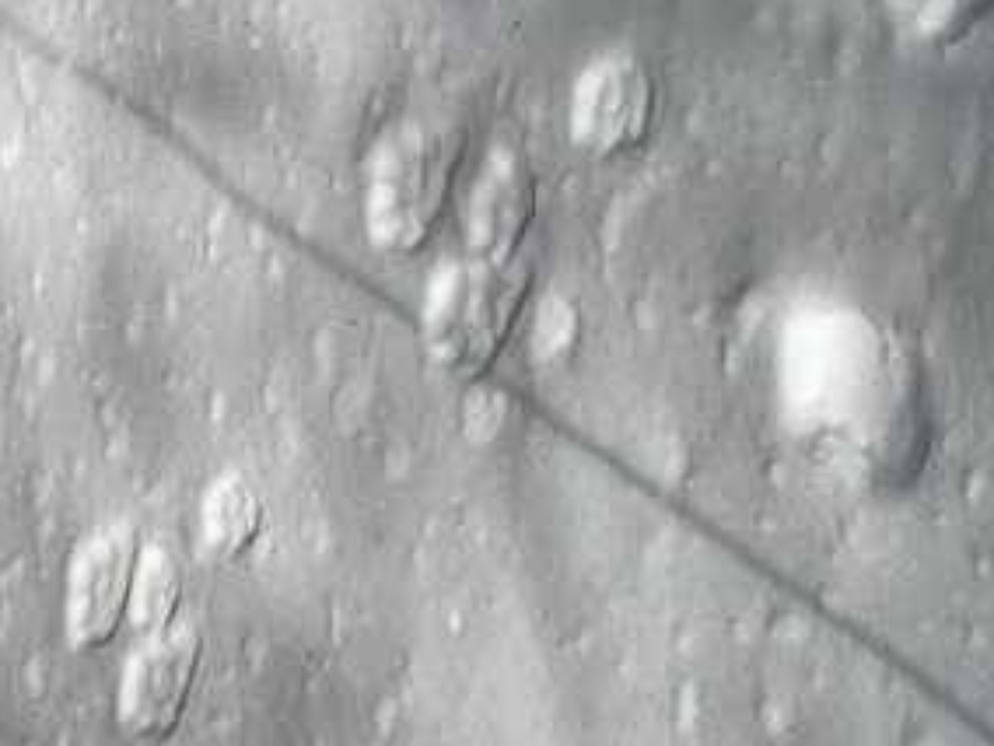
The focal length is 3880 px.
**Question:** what is distance of the clump of snow at pixel 838,387 to the camera
Use m. Leave out the unit.
**Answer:** 3.16

**Question:** Taking depth into account, what's the distance between the clump of snow at pixel 838,387 and pixel 705,730? Use m. Leave out the unit.
**Answer:** 0.32

**Question:** Work out how far pixel 239,380 is from the camera's viewpoint. Use m. Leave out the unit.
**Answer:** 3.51

**Question:** Looking at this photo, what's the depth of pixel 309,351? Use m. Leave out the unit.
**Answer:** 3.46

**Question:** pixel 705,730 further than 6 metres from cam
True or false?
**Answer:** False.

